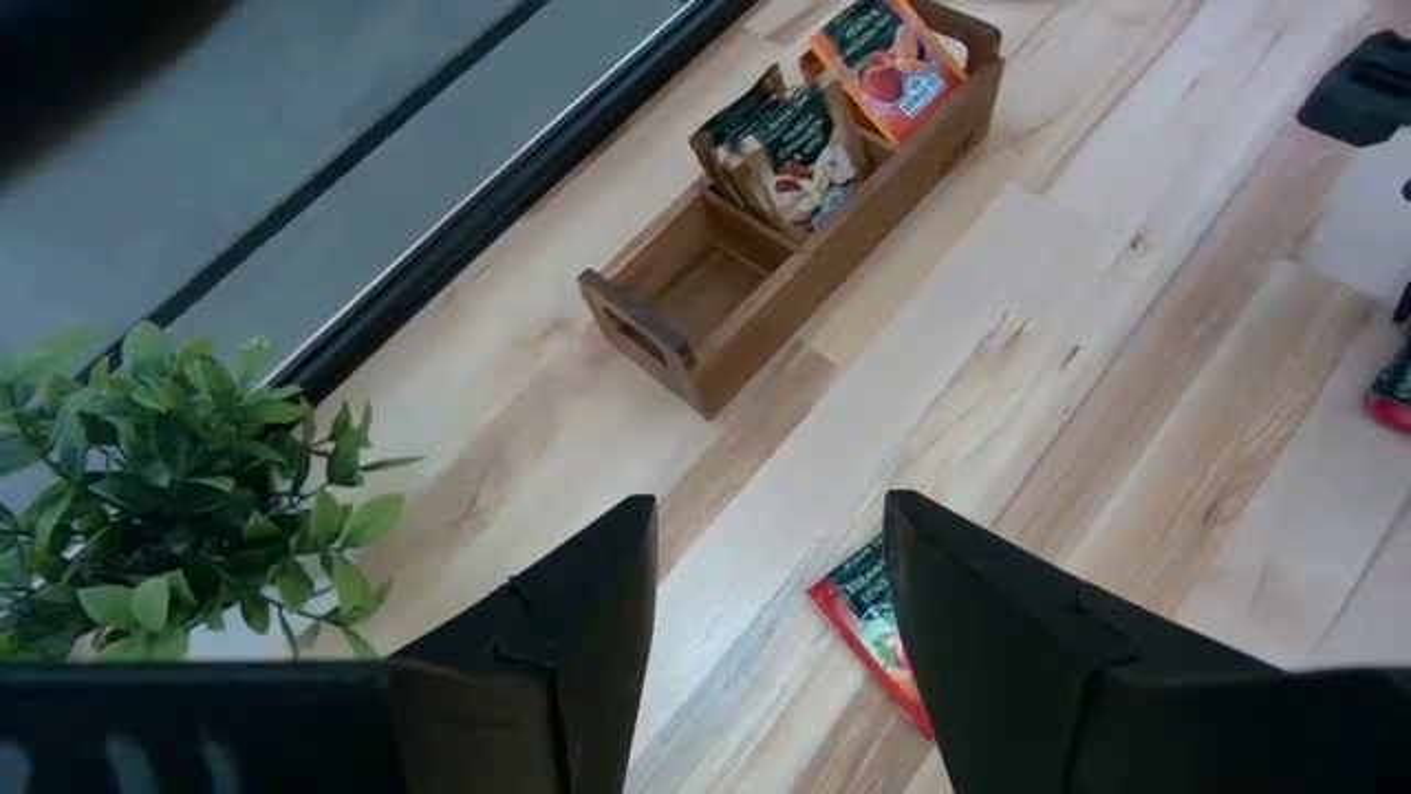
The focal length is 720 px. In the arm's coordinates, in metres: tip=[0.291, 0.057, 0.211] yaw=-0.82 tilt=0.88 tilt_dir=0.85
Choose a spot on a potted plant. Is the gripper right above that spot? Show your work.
Potted plant: pixel (184, 521)
Where the gripper would land: (798, 713)
Gap right in the picture: about -0.225 m
Gap up in the picture: about 0.057 m
Picture right, in the arm's axes = (cos(yaw), sin(yaw)) = (cos(-0.82), sin(-0.82)) = (0.682, -0.731)
Picture up, in the arm's axes = (-sin(yaw), cos(yaw)) = (0.731, 0.682)
Move = gap right * picture right + gap up * picture up = -0.225 * (0.682, -0.731) + 0.057 * (0.731, 0.682) = (-0.112, 0.203) m
Target = tip + move = (0.291, 0.057) + (-0.112, 0.203) = (0.179, 0.260) m
Length of the move = sqrt((-0.112)^2 + 0.203^2) = 0.232 m
Lined up (within 0.02 m)? 0.232 >= 0.02, so no
